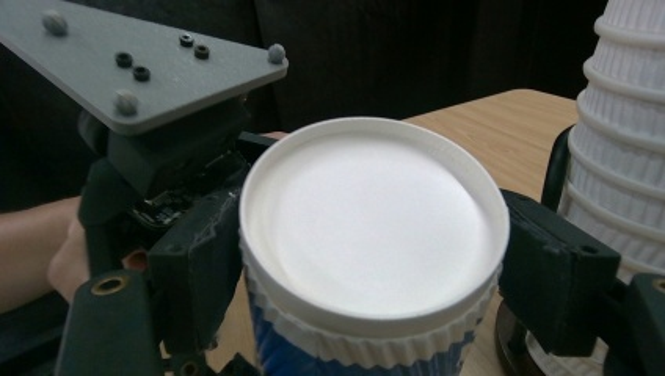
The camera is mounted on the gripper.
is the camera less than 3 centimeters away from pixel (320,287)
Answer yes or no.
no

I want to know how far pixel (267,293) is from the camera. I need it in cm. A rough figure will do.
about 7 centimeters

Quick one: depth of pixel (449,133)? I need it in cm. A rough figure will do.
about 47 centimeters

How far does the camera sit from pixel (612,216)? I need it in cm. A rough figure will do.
about 12 centimeters

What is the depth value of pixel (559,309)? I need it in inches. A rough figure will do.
about 3 inches

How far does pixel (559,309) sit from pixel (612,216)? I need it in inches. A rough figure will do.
about 3 inches

